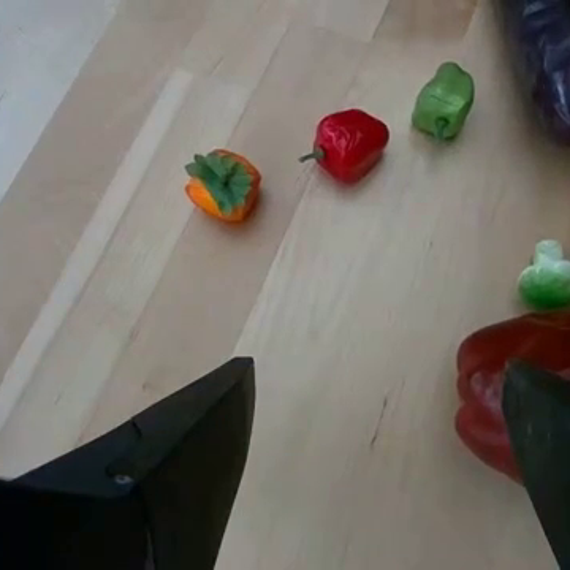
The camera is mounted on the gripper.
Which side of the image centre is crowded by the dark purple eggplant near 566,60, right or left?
right
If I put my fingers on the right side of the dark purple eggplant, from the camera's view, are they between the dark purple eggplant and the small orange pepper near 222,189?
no
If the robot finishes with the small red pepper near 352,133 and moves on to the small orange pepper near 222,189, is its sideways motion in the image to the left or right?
left
